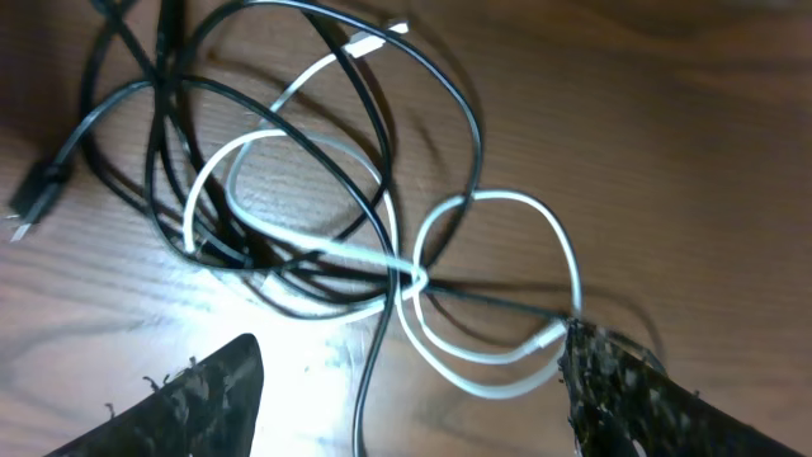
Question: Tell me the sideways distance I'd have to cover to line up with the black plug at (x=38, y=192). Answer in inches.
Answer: left: 6.7 inches

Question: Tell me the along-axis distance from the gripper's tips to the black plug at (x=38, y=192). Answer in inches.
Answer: 4.2 inches

